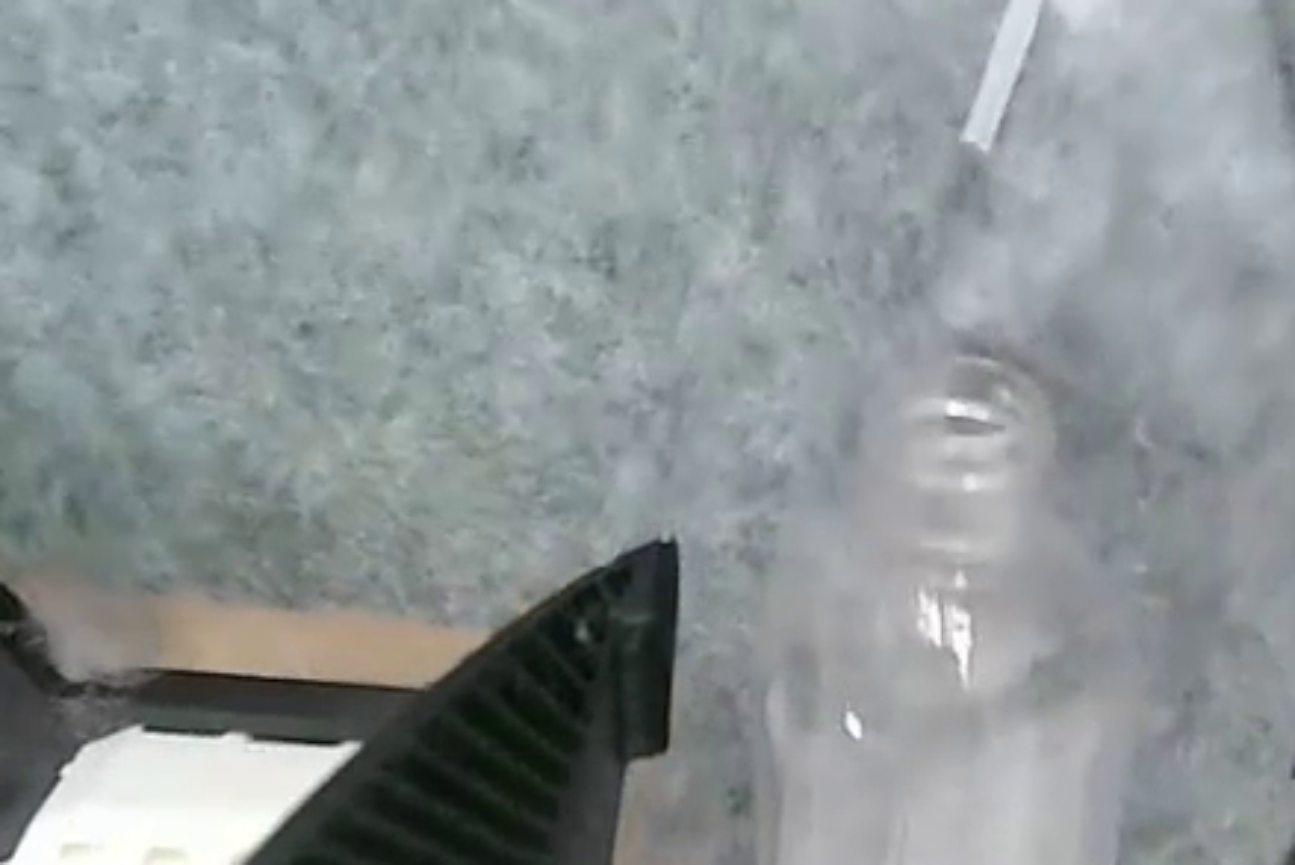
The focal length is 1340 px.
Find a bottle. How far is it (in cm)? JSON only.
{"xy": [942, 774], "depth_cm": 18.5}
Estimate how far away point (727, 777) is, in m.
0.189
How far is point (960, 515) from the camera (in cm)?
16.7
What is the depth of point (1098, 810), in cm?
19.1
